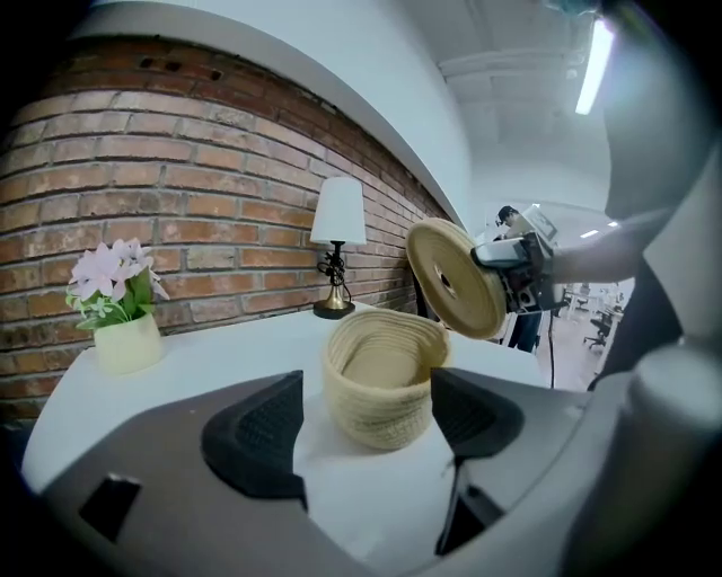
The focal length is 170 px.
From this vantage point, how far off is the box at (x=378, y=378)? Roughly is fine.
Roughly 10 in.
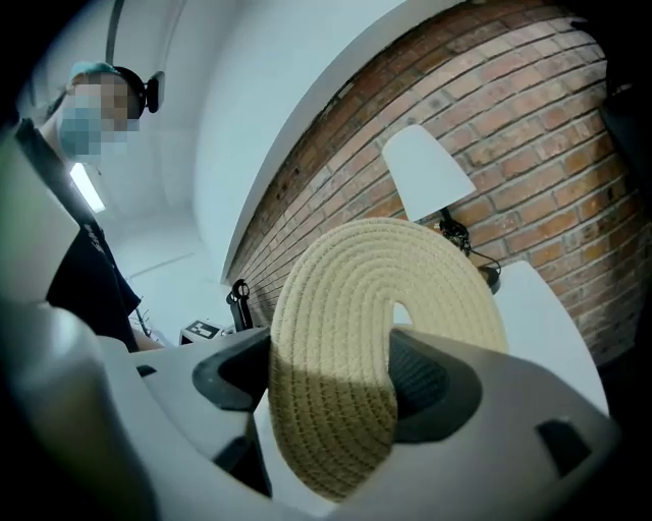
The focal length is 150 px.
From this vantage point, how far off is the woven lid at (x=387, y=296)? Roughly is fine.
Roughly 4 in.
